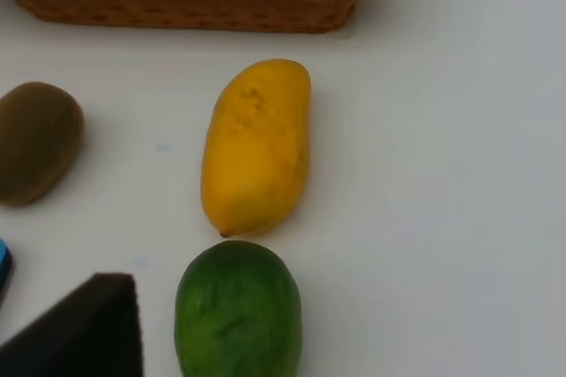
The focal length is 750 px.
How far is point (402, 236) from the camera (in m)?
0.43
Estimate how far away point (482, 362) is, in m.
0.38
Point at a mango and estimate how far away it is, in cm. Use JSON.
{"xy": [256, 143], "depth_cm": 40.7}
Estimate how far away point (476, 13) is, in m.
0.55
